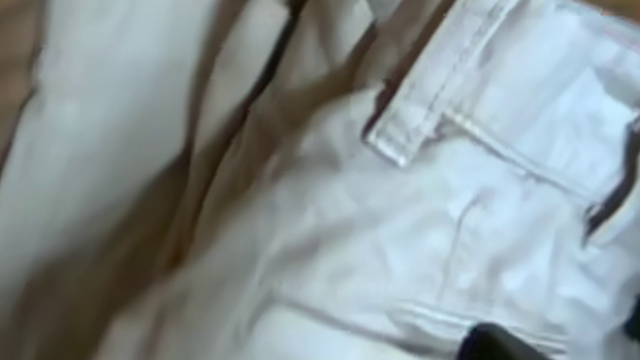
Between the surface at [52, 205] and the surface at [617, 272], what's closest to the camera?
surface at [52, 205]
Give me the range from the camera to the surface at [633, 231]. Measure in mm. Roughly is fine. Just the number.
274
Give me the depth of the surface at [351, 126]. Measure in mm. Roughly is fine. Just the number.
191
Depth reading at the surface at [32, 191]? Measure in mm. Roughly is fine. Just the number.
196
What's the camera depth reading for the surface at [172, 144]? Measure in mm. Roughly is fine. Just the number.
212
